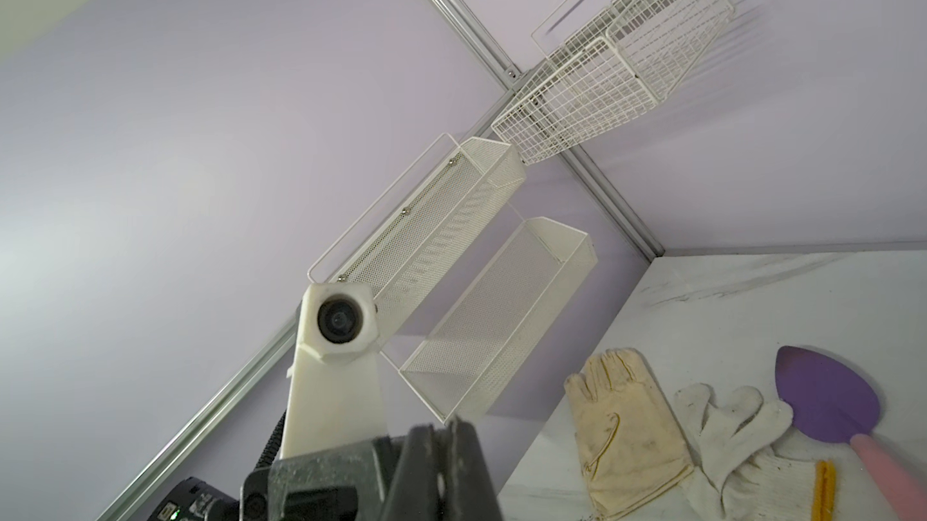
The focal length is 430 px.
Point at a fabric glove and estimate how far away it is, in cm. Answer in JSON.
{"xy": [627, 434], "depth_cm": 56.5}
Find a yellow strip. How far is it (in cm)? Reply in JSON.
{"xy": [825, 469], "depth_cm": 37.6}
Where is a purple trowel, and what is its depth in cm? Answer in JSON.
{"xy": [833, 399], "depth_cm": 41.2}
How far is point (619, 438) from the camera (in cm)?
56.7
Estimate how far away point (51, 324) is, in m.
0.577
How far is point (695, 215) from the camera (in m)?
0.722
